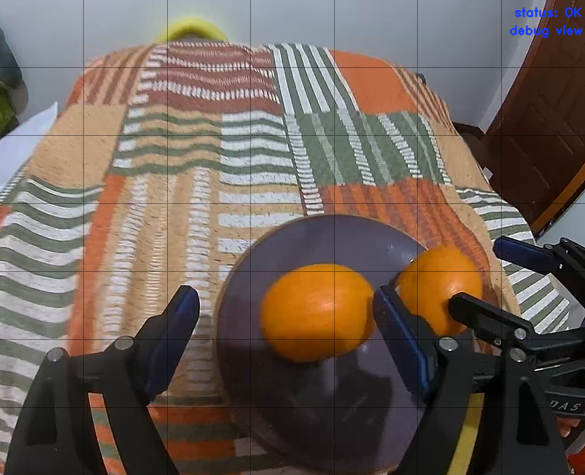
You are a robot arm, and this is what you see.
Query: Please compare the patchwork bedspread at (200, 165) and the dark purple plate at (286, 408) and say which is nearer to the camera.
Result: The dark purple plate
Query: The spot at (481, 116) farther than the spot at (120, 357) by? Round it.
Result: 59 inches
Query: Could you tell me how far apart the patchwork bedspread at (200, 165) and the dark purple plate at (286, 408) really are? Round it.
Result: 8 inches
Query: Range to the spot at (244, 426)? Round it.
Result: 4 inches
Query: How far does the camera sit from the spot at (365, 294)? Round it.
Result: 5 inches
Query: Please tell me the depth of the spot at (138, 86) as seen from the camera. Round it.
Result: 10 inches
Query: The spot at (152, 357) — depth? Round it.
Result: 3 inches
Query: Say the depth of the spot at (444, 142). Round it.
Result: 14 inches
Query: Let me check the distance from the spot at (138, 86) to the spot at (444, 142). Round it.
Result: 17 inches
